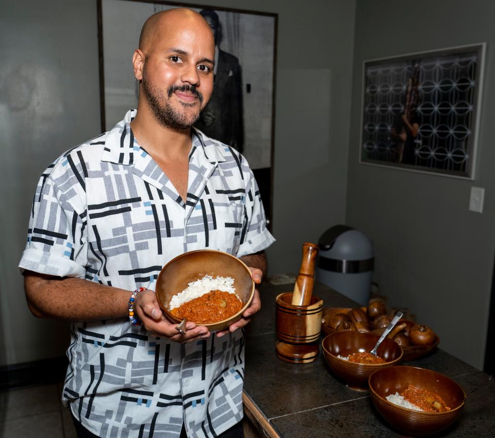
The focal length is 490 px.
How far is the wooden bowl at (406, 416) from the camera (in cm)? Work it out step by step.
Edges: (370, 398), (466, 398)
Actual size across the view: about 23.3 cm
Size in pixels = 466 - 370 = 96 px
Depth = focal length * actual size / size in pixels = 490 * 23.3 / 96 = 118.9 cm
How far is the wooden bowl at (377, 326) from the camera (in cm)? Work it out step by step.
Edges: (324, 310), (437, 347)
Actual size across the view: about 36.7 cm
Size in pixels = sqrt((437 - 324)^2 + (347 - 310)^2) = 119 px
Depth = focal length * actual size / size in pixels = 490 * 36.7 / 119 = 151.1 cm
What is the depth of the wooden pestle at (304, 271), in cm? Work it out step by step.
Edges: (311, 242), (300, 306)
Actual size across the view: about 19.3 cm
Size in pixels = sqrt((311 - 300)^2 + (306 - 242)^2) = 65 px
Depth = focal length * actual size / size in pixels = 490 * 19.3 / 65 = 145.5 cm
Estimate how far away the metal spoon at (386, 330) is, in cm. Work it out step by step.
Edges: (401, 311), (372, 354)
Actual size across the view: about 14.9 cm
Size in pixels = sqrt((401 - 372)^2 + (354 - 311)^2) = 52 px
Depth = focal length * actual size / size in pixels = 490 * 14.9 / 52 = 140.4 cm
